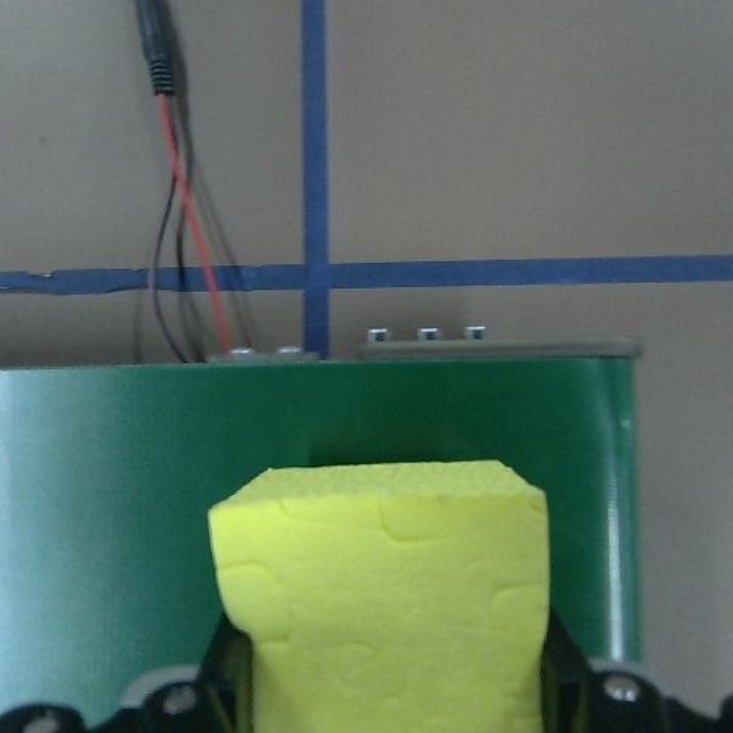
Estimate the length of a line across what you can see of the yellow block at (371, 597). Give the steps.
Real span ≈ 5.2 cm
Endpoints: (222, 597), (547, 597)
Apparent span = 547 − 222 = 325 px
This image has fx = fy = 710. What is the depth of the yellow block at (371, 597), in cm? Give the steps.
Distance from the camera = focal length × real span / apparent span = 710 × 5.2 / 325 = 11.4 cm
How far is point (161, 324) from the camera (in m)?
0.284
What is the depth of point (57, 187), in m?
0.291
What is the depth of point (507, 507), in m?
0.110
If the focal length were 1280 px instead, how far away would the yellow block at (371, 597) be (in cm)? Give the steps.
Distance from the camera = focal length × real span / apparent span = 1280 × 5.2 / 325 = 20.5 cm
